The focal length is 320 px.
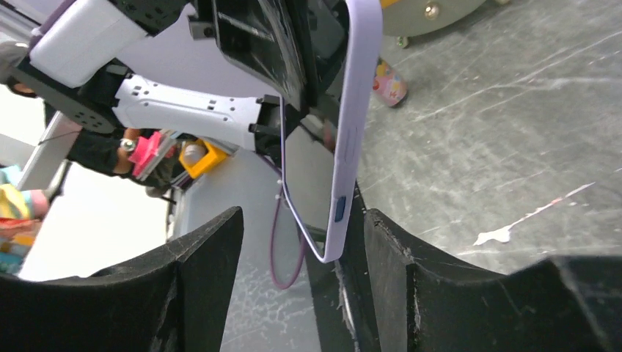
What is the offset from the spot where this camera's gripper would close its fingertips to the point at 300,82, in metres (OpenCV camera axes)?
(-0.002, -0.063, 0.004)

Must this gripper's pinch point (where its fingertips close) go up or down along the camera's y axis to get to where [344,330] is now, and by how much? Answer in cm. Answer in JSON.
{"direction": "down", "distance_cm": 16.8}

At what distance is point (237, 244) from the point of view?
0.452 ft

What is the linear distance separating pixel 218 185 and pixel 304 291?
1.440ft

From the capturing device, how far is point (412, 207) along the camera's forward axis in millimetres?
396

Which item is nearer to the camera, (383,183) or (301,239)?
(383,183)

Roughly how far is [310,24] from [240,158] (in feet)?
2.18

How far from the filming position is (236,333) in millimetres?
516

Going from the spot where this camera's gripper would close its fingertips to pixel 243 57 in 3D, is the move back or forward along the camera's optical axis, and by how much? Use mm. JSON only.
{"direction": "forward", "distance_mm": 39}

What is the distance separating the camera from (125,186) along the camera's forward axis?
2724 mm

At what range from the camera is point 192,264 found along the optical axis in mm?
88

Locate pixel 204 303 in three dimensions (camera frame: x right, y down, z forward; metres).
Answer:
(-0.035, 0.040, 0.097)

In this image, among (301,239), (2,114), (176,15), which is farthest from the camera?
(2,114)

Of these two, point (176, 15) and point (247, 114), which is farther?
point (247, 114)

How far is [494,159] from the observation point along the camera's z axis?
0.35 metres

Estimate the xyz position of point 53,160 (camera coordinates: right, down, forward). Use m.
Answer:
(-0.657, -0.034, 0.784)

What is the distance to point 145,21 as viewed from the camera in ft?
0.96

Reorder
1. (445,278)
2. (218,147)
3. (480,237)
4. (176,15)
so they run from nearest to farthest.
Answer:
(445,278), (176,15), (480,237), (218,147)

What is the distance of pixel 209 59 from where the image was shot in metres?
0.68

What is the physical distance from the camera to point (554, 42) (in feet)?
1.18

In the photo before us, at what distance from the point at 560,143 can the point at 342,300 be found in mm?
295

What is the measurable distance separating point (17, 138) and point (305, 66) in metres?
3.46

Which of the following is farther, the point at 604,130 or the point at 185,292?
the point at 604,130

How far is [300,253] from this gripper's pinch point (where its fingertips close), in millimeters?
361

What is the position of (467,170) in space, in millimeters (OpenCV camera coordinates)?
(174, -5, 366)

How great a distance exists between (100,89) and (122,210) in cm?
256.7

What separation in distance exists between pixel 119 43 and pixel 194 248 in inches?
12.93
